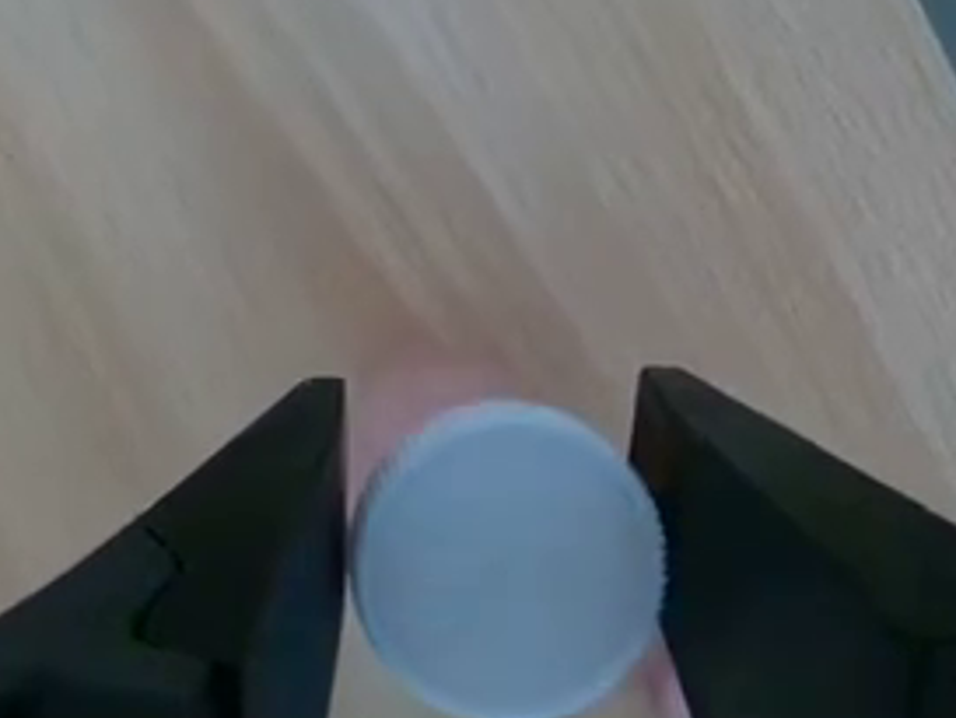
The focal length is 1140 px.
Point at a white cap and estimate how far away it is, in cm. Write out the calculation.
Pixel: (502, 523)
Endpoints: (351, 562), (663, 562)
Size in the image = 663 - 351 = 312 px
Physical size ~ 2.5 cm
Depth = focal length * physical size / size in the image = 1140 * 2.5 / 312 = 9.1 cm
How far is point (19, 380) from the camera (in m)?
0.159
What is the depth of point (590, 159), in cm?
15.9
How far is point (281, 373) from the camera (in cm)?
16.0
